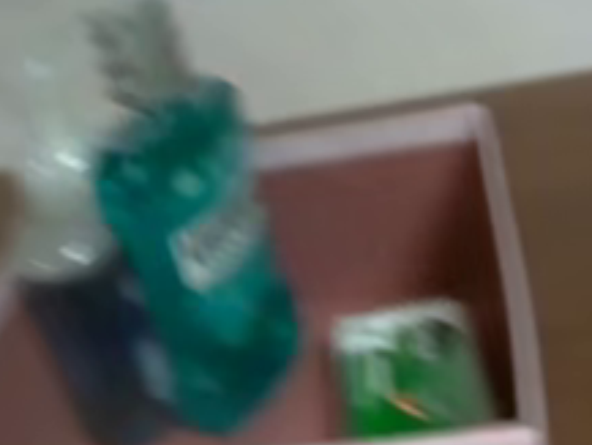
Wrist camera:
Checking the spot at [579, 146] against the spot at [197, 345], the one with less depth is the spot at [197, 345].
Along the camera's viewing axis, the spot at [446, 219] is 39.9 cm out.
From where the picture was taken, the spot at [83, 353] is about 34.7 cm away.
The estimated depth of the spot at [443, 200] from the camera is 39.5 cm.
